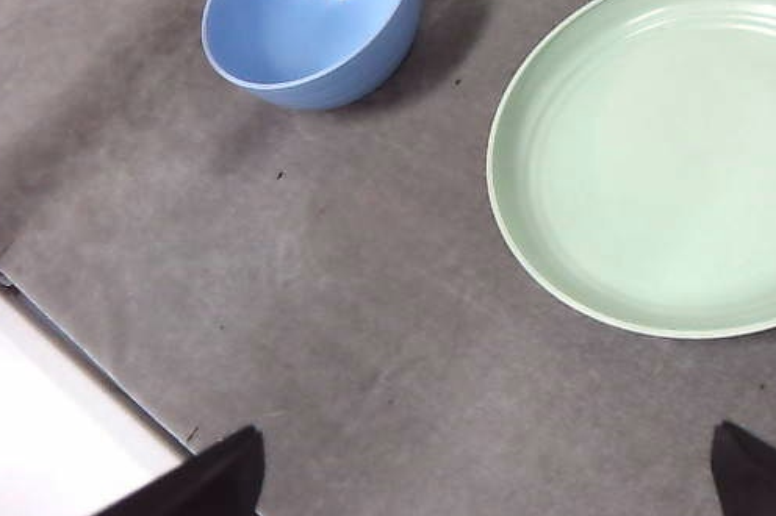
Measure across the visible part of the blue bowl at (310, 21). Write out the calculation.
Physical size ≈ 13.3 cm
Edge pixels: (205, 7), (420, 7)
Size in the image = 420 − 205 = 215 px
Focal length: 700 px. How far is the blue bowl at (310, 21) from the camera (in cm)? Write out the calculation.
Distance = focal length × physical size / size in the image = 700 × 13.3 / 215 = 43.3 cm
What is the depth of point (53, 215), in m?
0.478
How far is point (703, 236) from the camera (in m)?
0.329
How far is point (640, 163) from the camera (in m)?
0.353
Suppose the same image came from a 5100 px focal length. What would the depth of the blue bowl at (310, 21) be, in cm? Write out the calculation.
Distance = focal length × physical size / size in the image = 5100 × 13.3 / 215 = 315.5 cm
